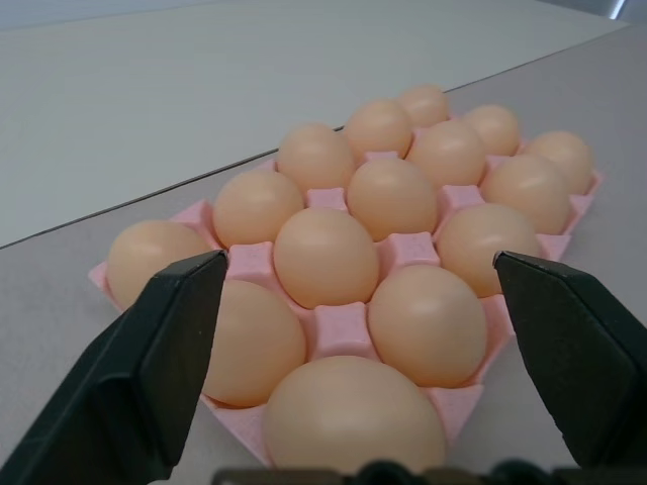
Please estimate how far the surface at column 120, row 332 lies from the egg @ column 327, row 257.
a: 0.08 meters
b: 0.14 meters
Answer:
a
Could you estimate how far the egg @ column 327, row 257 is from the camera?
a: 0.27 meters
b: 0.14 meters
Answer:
b
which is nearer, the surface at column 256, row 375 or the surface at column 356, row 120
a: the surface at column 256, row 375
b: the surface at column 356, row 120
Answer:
a
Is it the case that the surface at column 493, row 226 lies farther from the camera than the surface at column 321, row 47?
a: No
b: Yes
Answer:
a
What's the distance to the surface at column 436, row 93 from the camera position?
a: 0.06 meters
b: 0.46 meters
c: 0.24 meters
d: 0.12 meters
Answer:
c
